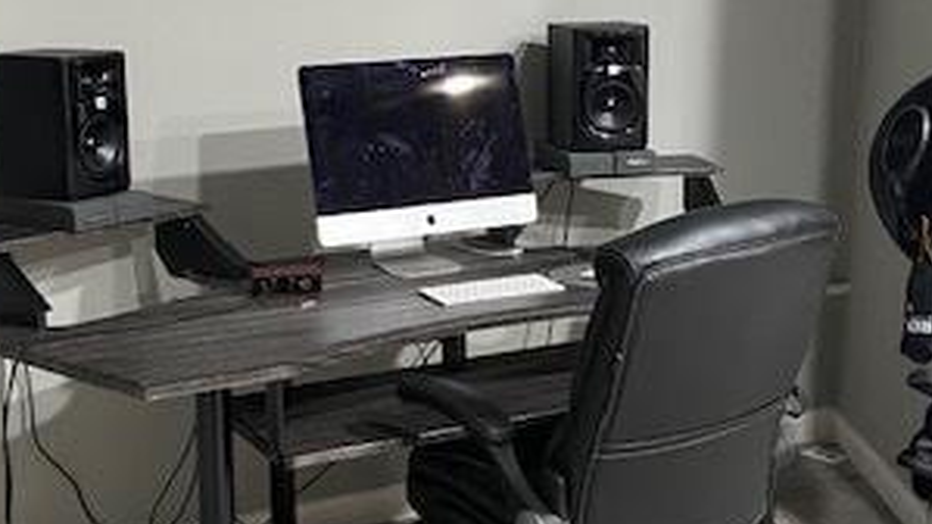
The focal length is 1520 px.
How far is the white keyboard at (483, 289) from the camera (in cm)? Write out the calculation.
Opposite edges: (425, 299), (562, 283)
Actual size ~ 26.6 cm
Size in the image = sqrt((562 - 425)**2 + (299 - 283)**2) = 138 px
Depth = focal length * actual size / size in the image = 1520 * 26.6 / 138 = 293.0 cm
